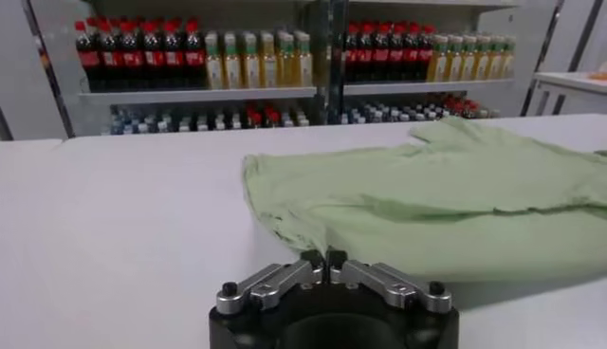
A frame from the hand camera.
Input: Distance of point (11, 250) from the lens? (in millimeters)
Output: 306 millimeters or so.
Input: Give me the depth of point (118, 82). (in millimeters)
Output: 1154 millimeters, roughly.
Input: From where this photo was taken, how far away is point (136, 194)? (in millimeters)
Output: Estimated at 395 millimeters.
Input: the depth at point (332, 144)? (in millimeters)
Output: The depth is 547 millimeters.
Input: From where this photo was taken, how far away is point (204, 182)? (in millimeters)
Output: The depth is 427 millimeters.
